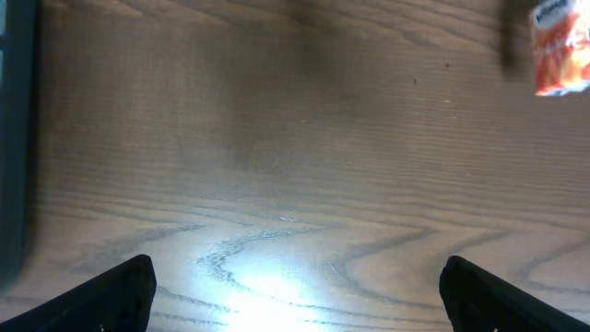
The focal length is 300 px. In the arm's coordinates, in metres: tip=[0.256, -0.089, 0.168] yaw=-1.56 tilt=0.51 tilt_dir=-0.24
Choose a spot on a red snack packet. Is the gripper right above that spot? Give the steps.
Red snack packet: at (560, 17)
Going straight down, the gripper lands at: (267, 210)
Offset right in the picture ≈ 0.221 m
Offset up in the picture ≈ 0.159 m
Picture right, in the arm's axes = (cos(yaw), sin(yaw)) = (cos(-1.56), sin(-1.56)) = (0.011, -1.000)
Picture up, in the arm's axes = (-sin(yaw), cos(yaw)) = (1.000, 0.011)
Move = offset right × picture right + offset up × picture up = 0.221 × (0.011, -1.000) + 0.159 × (1.000, 0.011) = (0.161, -0.219) m
Target = tip + move = (0.256, -0.089) + (0.161, -0.219) = (0.417, -0.308) m
Length of the move = √(0.161² + (-0.219)²) = 0.272 m
Lined up (within 0.02 m)? 0.272 ≥ 0.02, so no
